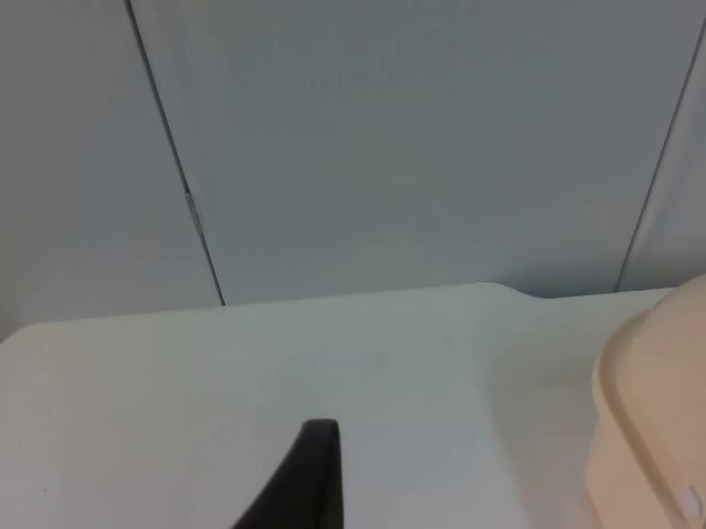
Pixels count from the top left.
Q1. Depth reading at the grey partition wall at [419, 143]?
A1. approx. 0.553m

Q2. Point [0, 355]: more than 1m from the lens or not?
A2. no

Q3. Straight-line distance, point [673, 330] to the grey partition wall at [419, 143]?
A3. approx. 0.253m

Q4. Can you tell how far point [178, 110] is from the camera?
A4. approx. 0.511m

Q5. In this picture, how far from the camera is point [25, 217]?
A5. approx. 0.576m

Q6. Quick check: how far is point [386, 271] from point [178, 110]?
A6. approx. 0.252m

